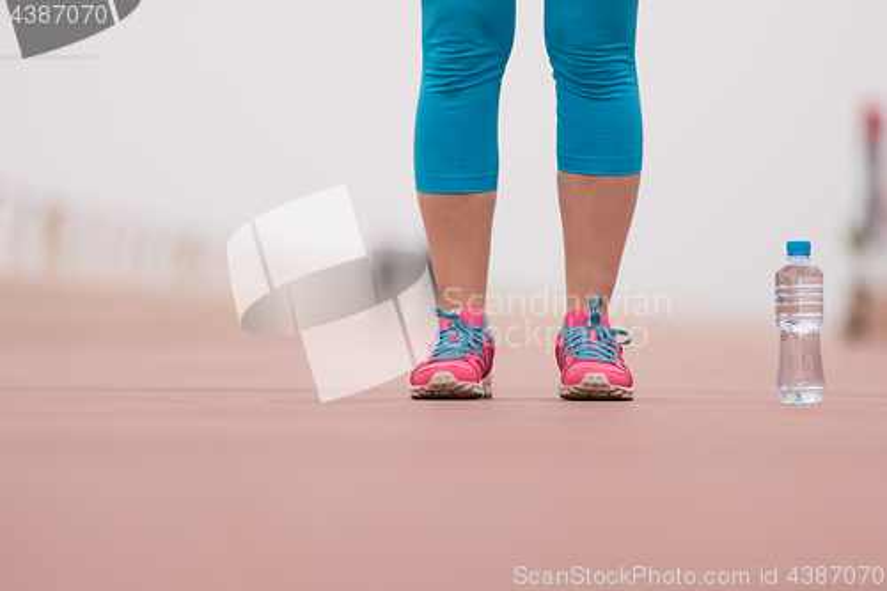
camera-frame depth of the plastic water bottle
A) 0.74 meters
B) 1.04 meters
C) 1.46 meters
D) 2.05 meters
D) 2.05 meters
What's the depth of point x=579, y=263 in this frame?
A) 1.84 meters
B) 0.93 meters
A) 1.84 meters
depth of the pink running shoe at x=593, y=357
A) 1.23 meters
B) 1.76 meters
B) 1.76 meters
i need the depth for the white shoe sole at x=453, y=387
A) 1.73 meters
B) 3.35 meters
A) 1.73 meters
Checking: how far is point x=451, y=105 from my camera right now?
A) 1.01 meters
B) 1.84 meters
B) 1.84 meters
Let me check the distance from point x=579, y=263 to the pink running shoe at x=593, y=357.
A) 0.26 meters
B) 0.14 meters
B) 0.14 meters
